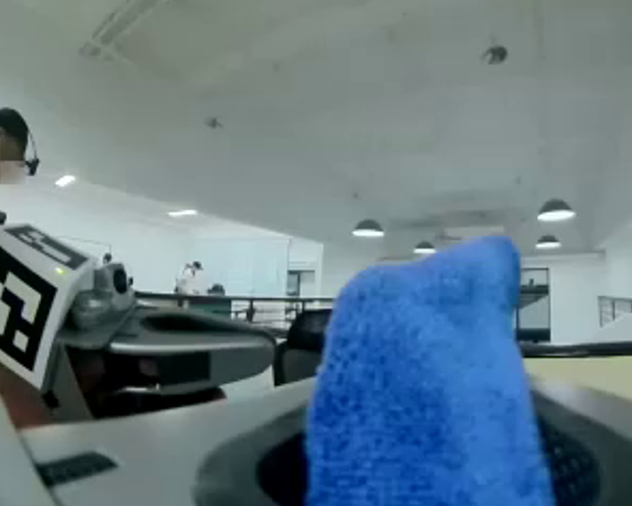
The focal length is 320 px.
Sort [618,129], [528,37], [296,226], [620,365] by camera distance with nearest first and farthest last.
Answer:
[620,365] → [528,37] → [618,129] → [296,226]

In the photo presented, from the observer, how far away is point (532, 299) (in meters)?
6.506

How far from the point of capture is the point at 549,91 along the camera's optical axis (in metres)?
2.602

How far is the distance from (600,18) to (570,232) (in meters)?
5.224

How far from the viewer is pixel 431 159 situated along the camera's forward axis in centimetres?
448.4

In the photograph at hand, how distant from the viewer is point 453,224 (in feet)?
21.807

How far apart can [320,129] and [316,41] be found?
57.43 inches

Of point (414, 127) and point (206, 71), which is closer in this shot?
point (206, 71)

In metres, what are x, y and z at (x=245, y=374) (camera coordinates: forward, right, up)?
(0.216, -0.047, -0.077)

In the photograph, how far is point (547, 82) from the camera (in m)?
2.504

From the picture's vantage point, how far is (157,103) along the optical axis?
12.167 ft

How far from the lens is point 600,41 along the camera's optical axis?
5.842 ft

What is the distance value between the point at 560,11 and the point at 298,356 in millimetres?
3196

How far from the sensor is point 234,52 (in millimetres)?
3145

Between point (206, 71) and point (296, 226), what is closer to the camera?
point (206, 71)

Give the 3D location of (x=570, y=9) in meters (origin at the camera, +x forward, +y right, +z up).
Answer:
(1.635, 1.969, 2.058)

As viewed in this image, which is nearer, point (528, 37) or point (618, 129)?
point (528, 37)

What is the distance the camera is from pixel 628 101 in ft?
7.444

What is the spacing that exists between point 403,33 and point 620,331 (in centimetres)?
325.1

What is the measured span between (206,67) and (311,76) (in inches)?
46.82

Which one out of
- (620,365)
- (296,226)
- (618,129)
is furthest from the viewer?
(296,226)

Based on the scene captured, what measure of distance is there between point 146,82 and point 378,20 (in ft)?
8.766

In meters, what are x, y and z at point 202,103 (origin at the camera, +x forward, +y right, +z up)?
(3.863, -1.474, 1.740)
